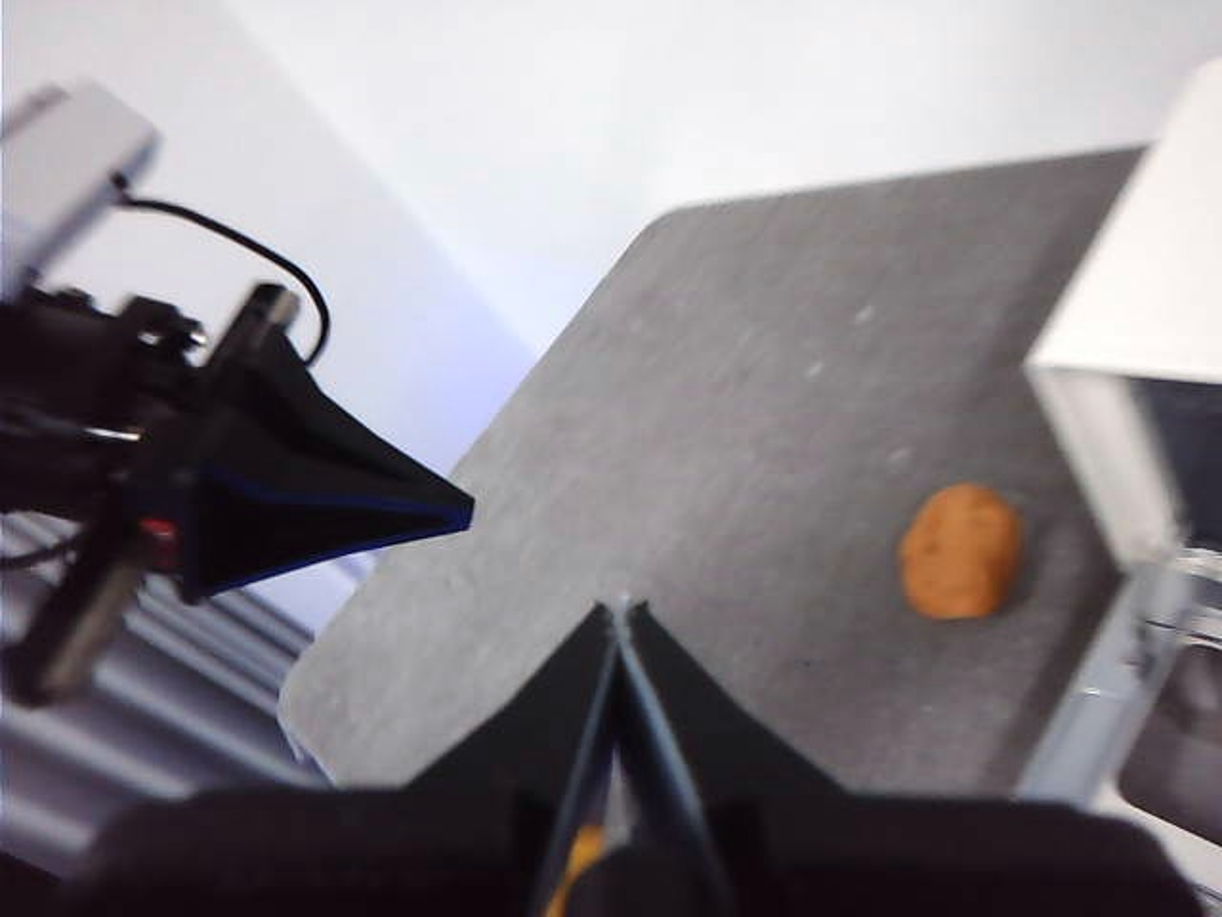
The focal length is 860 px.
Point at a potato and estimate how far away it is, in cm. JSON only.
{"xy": [959, 551], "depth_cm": 50.3}
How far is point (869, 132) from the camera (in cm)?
87.2
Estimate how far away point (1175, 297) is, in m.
0.34
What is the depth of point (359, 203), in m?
1.42
